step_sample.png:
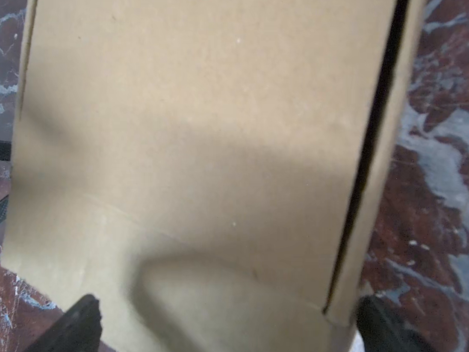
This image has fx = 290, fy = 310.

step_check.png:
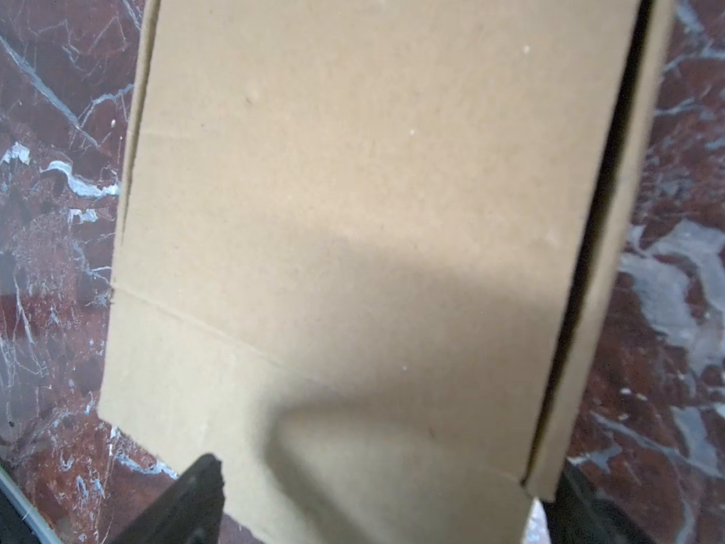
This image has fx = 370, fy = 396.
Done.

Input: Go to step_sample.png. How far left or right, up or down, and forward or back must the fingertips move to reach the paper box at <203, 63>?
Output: 0.6 cm left, 6.8 cm up and 2.9 cm forward
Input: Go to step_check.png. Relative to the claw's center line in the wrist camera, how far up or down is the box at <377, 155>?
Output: 6.8 cm up
